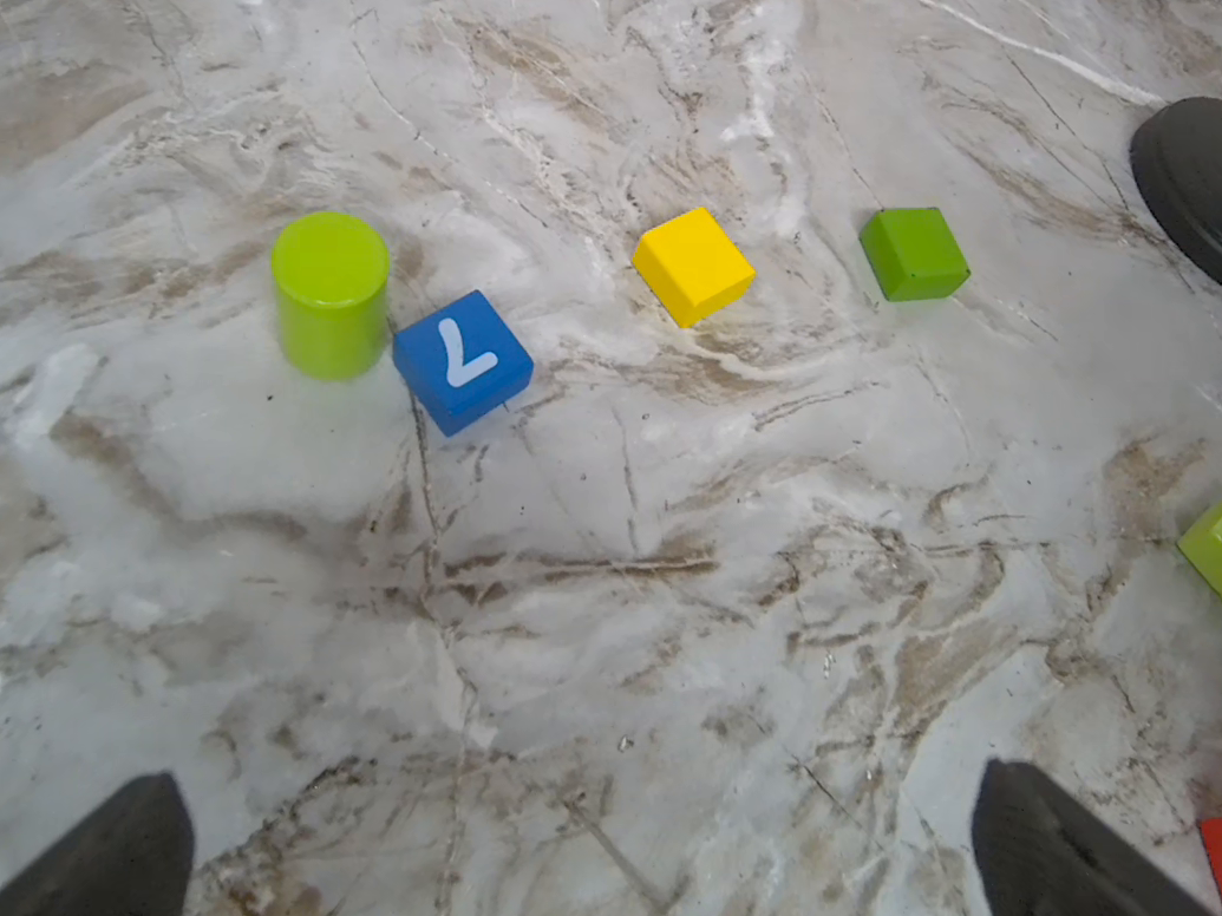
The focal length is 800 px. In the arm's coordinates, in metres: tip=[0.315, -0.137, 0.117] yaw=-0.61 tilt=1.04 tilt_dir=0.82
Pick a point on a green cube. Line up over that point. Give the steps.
Green cube: pixel (913, 252)
Spot straight below the gripper: (466, 869)
Gap right in the image ~ 0.149 m
Gap up in the image ~ 0.183 m
Image right, in the arm's axes = (cos(yaw), sin(yaw)) = (cos(-0.61), sin(-0.61)) = (0.820, -0.573)
Image up, in the arm's axes = (-sin(yaw), cos(yaw)) = (0.573, 0.820)
Move = gap right * image right + gap up * image up = 0.149 * (0.820, -0.573) + 0.183 * (0.573, 0.820) = (0.227, 0.065) m
Target = tip + move = (0.315, -0.137) + (0.227, 0.065) = (0.542, -0.072) m
Distance to move = sqrt(0.227**2 + 0.065**2) = 0.236 m
Lined up already (within 0.02 m)? 0.236 >= 0.02, so no
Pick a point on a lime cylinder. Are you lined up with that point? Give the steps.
Lime cylinder: pixel (331, 256)
Spot straight below the gripper: (466, 869)
Gap right in the image ~ -0.050 m
Gap up in the image ~ 0.127 m
Image right, in the arm's axes = (cos(yaw), sin(yaw)) = (cos(-0.61), sin(-0.61)) = (0.820, -0.573)
Image up, in the arm's axes = (-sin(yaw), cos(yaw)) = (0.573, 0.820)
Move = gap right * image right + gap up * image up = -0.050 * (0.820, -0.573) + 0.127 * (0.573, 0.820) = (0.032, 0.133) m
Target = tip + move = (0.315, -0.137) + (0.032, 0.133) = (0.347, -0.004) m
Distance to move = sqrt(0.032**2 + 0.133**2) = 0.137 m
Lined up (within 0.02 m)? 0.137 >= 0.02, so no
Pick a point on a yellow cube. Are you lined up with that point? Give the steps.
Yellow cube: pixel (692, 266)
Spot straight below the gripper: (466, 869)
Gap right in the image ~ 0.061 m
Gap up in the image ~ 0.162 m
Image right, in the arm's axes = (cos(yaw), sin(yaw)) = (cos(-0.61), sin(-0.61)) = (0.820, -0.573)
Image up, in the arm's axes = (-sin(yaw), cos(yaw)) = (0.573, 0.820)
Move = gap right * image right + gap up * image up = 0.061 * (0.820, -0.573) + 0.162 * (0.573, 0.820) = (0.143, 0.098) m
Target = tip + move = (0.315, -0.137) + (0.143, 0.098) = (0.458, -0.039) m
Distance to move = sqrt(0.143**2 + 0.098**2) = 0.173 m
Lined up (within 0.02 m)? 0.173 >= 0.02, so no
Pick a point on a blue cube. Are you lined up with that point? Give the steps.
Blue cube: pixel (464, 365)
Spot straight below the gripper: (466, 869)
Gap right in the image ~ -0.011 m
Gap up in the image ~ 0.115 m
Image right, in the arm's axes = (cos(yaw), sin(yaw)) = (cos(-0.61), sin(-0.61)) = (0.820, -0.573)
Image up, in the arm's axes = (-sin(yaw), cos(yaw)) = (0.573, 0.820)
Move = gap right * image right + gap up * image up = -0.011 * (0.820, -0.573) + 0.115 * (0.573, 0.820) = (0.057, 0.101) m
Target = tip + move = (0.315, -0.137) + (0.057, 0.101) = (0.372, -0.036) m
Distance to move = sqrt(0.057**2 + 0.101**2) = 0.116 m
Lined up (within 0.02 m)? 0.116 >= 0.02, so no
